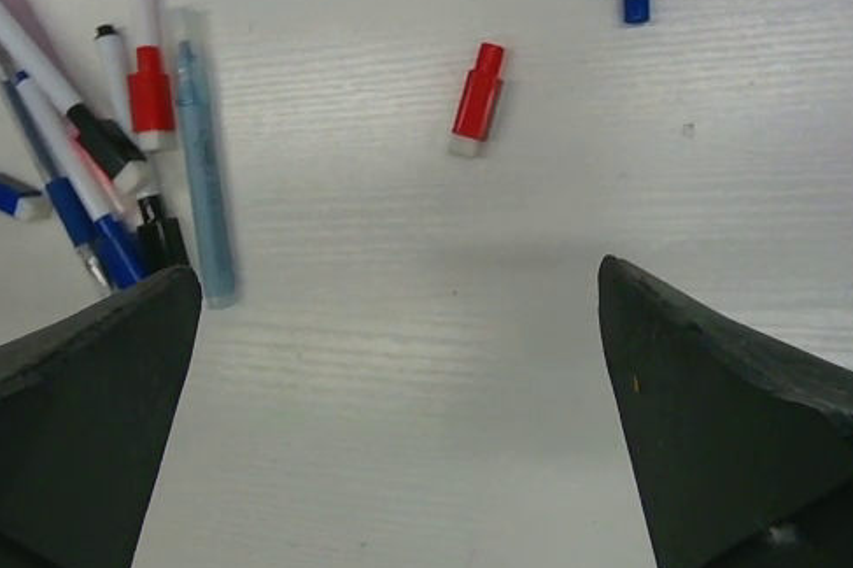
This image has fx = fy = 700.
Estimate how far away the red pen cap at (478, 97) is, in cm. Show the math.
Actual size ≈ 3.4 cm
Endpoints: (468, 138), (493, 43)
Size in the image = √((493 - 468)² + (138 - 43)²) = 98 px
Distance = focal length × actual size / size in the image = 700 × 3.4 / 98 = 24.3 cm
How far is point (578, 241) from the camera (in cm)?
24.6
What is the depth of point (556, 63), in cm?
24.3
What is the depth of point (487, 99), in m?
0.239
